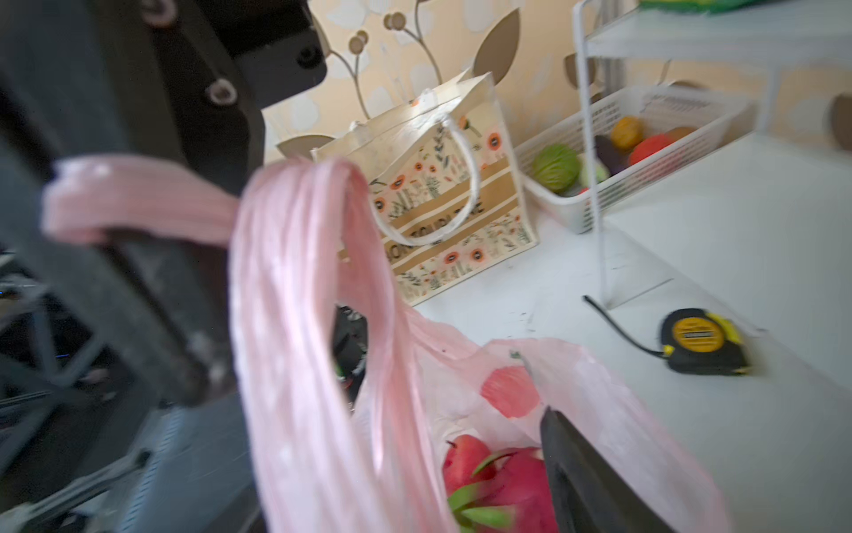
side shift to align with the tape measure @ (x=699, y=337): 29.8 cm to the right
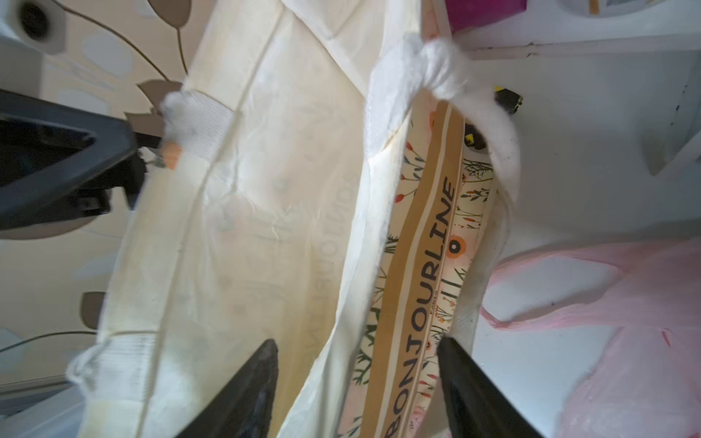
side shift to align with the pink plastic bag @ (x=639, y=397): 23.7 cm to the right
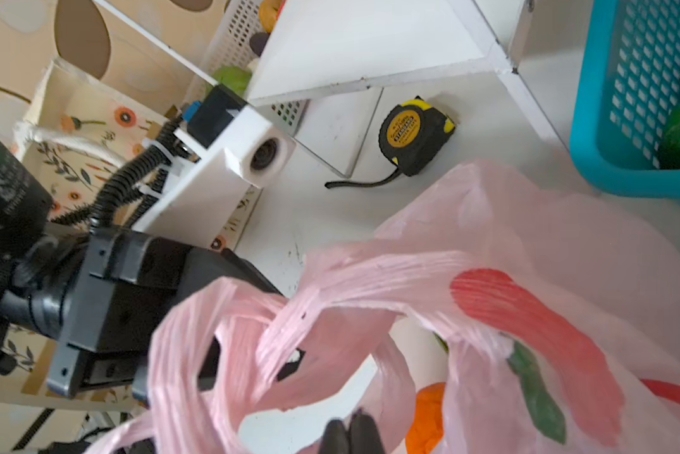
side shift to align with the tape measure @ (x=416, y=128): 7.3 cm to the right
